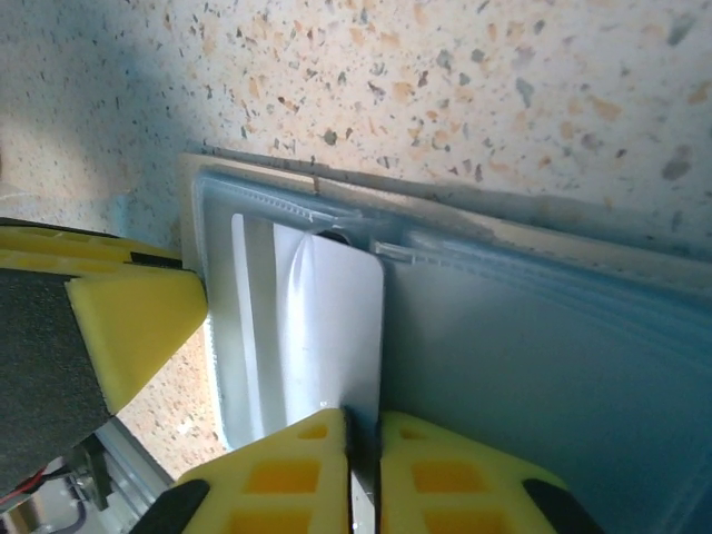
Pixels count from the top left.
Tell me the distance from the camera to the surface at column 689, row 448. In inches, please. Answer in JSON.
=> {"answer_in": 2.4}
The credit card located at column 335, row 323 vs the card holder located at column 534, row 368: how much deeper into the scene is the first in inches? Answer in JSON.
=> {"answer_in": 0.8}
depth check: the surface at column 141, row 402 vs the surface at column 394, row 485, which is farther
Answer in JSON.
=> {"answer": "surface at column 141, row 402"}
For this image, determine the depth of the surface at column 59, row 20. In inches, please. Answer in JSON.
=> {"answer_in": 6.5}
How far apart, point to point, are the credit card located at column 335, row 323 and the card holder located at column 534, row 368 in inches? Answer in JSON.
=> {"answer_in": 1.6}
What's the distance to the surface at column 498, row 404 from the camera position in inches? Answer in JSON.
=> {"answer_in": 3.1}
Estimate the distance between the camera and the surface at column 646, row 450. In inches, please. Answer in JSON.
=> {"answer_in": 2.5}
